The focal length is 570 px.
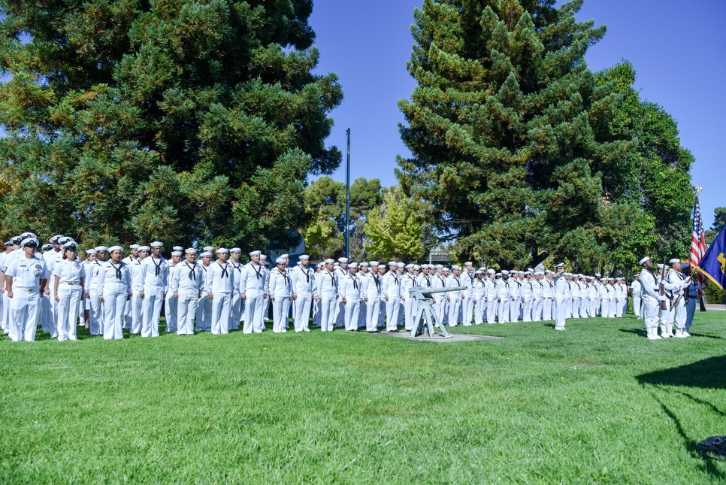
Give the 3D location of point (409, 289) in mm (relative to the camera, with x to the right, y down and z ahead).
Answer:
(1326, 1317, 15979)

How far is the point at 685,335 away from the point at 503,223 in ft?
38.5

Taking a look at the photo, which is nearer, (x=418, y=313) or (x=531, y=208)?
(x=418, y=313)

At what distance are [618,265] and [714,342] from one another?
33.2 m

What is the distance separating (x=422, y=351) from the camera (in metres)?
11.7

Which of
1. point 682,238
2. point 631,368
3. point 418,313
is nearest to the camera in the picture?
point 631,368

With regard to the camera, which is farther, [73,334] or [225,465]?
[73,334]

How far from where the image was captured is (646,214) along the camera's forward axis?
35.8m

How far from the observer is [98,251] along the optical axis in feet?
44.7

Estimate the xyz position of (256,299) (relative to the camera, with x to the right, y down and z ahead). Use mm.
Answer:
(-3020, 1623, 16056)

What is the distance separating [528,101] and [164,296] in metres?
21.0

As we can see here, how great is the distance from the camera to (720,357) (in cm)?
1169

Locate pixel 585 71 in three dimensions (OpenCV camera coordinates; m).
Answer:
(11.44, -8.76, 29.07)

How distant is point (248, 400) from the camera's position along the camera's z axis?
6.55 meters

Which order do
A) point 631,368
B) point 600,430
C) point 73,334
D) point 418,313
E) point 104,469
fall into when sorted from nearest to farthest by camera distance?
point 104,469, point 600,430, point 631,368, point 73,334, point 418,313

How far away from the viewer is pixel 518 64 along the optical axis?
30.0 metres

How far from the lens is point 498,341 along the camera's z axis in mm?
14241

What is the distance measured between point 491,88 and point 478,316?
13.4m

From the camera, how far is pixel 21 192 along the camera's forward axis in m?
19.5

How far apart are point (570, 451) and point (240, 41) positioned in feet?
66.5

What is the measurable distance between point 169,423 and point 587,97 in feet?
96.6

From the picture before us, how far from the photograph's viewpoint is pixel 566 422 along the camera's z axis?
19.6ft

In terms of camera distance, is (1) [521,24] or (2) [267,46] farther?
(1) [521,24]
